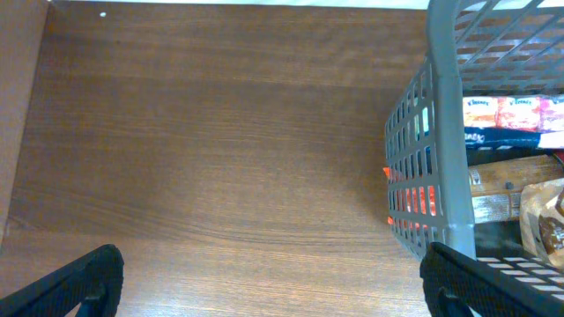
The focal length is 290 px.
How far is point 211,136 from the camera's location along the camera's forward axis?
486 millimetres

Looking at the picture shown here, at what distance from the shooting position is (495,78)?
0.373m

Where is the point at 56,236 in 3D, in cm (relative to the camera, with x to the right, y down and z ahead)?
(-37.9, 13.0, 47.3)

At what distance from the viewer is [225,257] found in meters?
0.455

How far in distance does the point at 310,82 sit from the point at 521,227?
36.8 cm

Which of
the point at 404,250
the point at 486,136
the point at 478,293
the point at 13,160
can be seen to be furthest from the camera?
the point at 13,160

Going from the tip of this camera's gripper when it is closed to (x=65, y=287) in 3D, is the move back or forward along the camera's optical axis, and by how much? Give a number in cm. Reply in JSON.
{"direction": "back", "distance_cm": 2.9}

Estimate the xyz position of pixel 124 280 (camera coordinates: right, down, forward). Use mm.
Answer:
(-49, 38, 88)

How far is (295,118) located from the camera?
0.482m

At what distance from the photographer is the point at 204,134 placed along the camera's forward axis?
0.487m

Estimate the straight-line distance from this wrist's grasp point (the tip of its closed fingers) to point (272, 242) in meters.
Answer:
0.373

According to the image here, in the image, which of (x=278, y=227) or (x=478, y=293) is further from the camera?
(x=278, y=227)

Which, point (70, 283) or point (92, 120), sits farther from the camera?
point (92, 120)

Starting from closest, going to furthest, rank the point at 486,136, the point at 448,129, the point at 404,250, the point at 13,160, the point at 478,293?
the point at 478,293
the point at 448,129
the point at 486,136
the point at 404,250
the point at 13,160

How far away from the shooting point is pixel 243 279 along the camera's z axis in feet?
1.470

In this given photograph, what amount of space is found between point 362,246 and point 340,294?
80 mm

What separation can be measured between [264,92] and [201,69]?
123mm

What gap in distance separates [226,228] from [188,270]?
90mm

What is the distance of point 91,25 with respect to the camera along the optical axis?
1.736ft

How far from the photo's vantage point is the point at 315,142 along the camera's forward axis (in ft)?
1.557

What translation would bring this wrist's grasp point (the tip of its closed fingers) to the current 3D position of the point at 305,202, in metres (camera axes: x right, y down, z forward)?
(0.036, 0.037, 0.365)

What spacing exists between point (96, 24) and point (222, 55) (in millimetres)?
252

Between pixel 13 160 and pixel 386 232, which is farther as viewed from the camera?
pixel 13 160

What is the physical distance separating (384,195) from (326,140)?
5.01 inches

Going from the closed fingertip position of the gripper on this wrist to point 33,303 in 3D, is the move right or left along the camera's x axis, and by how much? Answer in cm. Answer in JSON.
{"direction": "left", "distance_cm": 5.1}

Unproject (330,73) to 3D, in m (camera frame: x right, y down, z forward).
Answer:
(0.080, -0.147, 0.491)

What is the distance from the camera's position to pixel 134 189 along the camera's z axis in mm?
479
